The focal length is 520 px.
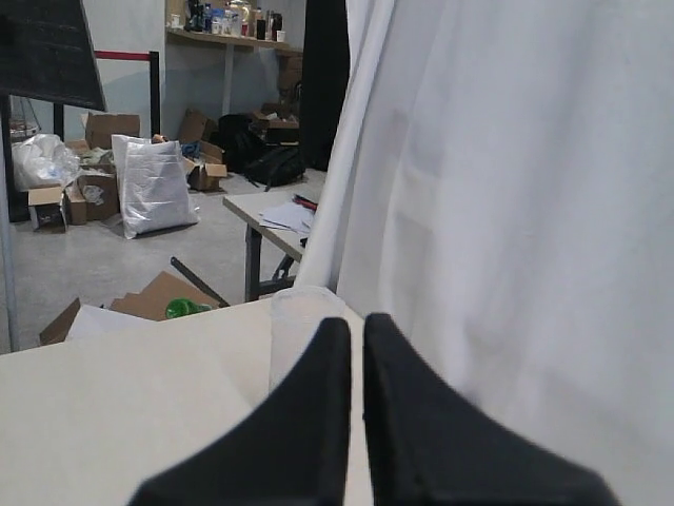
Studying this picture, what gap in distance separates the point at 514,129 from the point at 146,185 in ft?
9.089

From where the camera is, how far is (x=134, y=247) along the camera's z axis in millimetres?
2943

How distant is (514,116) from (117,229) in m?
2.938

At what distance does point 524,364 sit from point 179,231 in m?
2.840

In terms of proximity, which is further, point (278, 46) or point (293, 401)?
point (278, 46)

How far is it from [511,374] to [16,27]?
120.3cm

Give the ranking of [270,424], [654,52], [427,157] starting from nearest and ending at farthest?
[270,424]
[654,52]
[427,157]

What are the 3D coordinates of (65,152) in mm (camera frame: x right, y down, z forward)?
(-1705, -505, 3300)

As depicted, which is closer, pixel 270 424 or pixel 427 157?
pixel 270 424

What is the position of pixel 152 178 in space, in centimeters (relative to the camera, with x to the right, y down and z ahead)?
(-108.7, -31.8, 307.5)

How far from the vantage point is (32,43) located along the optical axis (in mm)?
1138

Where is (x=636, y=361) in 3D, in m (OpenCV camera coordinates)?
(0.321, 0.137, 0.561)

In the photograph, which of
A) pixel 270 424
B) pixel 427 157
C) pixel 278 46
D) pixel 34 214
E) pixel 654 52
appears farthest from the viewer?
pixel 278 46

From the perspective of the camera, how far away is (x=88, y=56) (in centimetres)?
111.2

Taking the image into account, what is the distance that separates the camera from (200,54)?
4522 mm

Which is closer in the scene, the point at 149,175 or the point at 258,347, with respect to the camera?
the point at 258,347

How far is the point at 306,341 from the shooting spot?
22.03 inches

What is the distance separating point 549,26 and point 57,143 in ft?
11.125

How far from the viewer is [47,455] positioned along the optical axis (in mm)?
562

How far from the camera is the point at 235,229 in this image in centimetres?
337.1

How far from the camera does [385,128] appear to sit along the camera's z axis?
796mm

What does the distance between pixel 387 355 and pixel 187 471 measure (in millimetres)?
44

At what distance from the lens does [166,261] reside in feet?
9.281
